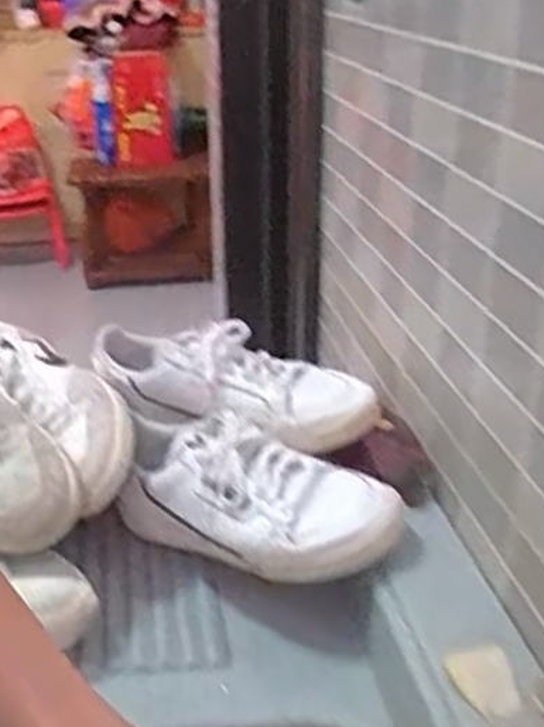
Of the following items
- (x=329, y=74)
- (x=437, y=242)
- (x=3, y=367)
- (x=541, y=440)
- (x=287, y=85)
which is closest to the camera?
(x=541, y=440)

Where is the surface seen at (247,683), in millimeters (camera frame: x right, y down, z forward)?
(-18, 233, 596)

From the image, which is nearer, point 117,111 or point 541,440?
point 541,440

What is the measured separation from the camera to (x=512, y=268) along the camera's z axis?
49.9 centimetres

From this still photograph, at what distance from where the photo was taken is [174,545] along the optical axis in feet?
2.194

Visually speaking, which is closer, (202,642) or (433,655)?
(433,655)

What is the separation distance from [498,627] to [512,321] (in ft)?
0.707

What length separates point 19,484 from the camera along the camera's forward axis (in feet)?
1.902

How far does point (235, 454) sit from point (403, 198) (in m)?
0.251

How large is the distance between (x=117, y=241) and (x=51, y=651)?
8.138ft

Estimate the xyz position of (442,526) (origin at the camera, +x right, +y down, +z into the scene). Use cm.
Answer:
(13.5, 12.8, 64.2)

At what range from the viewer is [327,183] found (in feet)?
2.846

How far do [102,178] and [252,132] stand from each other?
1.333m

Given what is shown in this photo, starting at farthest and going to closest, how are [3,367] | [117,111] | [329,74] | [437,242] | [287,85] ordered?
[117,111] → [287,85] → [329,74] → [3,367] → [437,242]

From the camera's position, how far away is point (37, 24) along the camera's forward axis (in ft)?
8.585

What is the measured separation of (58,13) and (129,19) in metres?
0.347

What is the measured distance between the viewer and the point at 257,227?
4.787 ft

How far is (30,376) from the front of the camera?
0.670m

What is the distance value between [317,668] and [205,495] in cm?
15.2

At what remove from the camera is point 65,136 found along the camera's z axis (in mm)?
2622

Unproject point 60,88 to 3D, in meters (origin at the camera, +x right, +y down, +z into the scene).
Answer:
(-0.710, -0.922, 2.616)

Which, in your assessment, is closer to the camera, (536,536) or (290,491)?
(536,536)

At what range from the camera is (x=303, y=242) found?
1353 mm
